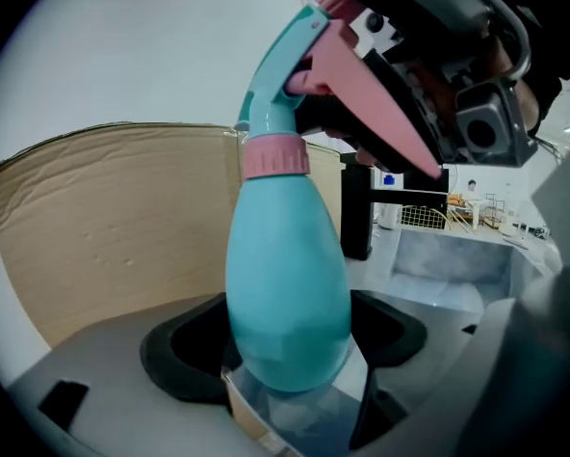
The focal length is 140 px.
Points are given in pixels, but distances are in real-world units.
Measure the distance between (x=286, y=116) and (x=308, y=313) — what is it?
0.103 metres

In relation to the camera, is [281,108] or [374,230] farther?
[374,230]

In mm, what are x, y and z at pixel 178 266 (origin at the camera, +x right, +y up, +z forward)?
(-116, -42, 137)

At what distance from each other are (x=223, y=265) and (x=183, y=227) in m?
0.068

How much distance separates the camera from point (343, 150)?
1.208 ft

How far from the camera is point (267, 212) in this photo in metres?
0.067

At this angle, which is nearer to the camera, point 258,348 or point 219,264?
point 258,348

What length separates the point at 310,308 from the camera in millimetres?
66

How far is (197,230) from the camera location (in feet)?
0.482

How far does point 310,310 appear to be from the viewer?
6.6 centimetres

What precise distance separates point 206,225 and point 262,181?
0.380 feet

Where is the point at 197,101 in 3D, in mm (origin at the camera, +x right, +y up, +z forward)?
(-108, 152, 125)

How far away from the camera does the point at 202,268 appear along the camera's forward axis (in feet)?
0.511

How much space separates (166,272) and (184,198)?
0.267 ft

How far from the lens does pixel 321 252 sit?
2.70 inches

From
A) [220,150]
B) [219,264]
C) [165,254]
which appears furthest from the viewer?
[219,264]

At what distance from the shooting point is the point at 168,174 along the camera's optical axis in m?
0.116

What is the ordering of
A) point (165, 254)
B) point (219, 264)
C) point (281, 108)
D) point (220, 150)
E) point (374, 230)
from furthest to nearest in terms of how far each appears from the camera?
point (374, 230)
point (219, 264)
point (220, 150)
point (165, 254)
point (281, 108)

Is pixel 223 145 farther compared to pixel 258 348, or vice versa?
pixel 223 145

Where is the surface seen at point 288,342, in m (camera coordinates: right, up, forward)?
(0.001, -0.061, 0.067)

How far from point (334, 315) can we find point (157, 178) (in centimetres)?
18.2

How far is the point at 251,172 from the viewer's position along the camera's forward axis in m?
0.071

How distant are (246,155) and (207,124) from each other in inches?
4.64
